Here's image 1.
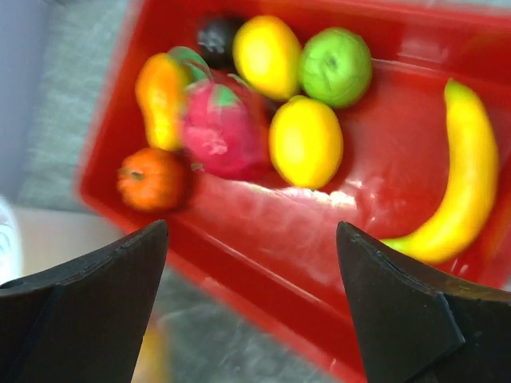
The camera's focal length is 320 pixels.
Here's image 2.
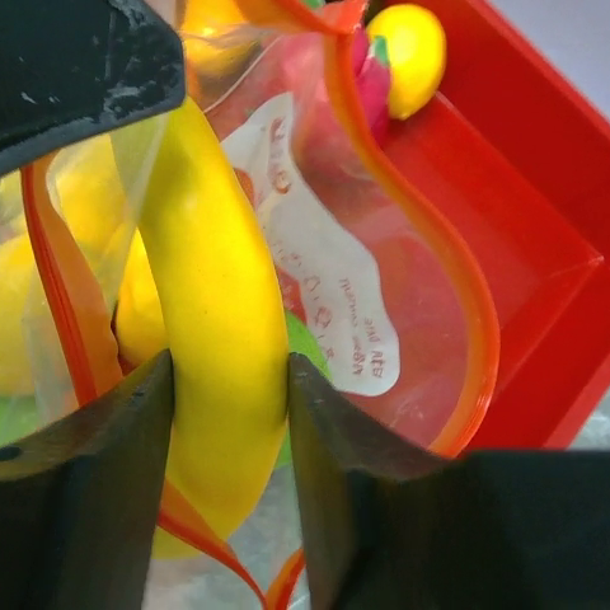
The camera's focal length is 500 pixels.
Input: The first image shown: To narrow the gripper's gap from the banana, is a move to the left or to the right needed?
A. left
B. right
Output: B. right
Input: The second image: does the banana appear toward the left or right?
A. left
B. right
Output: A. left
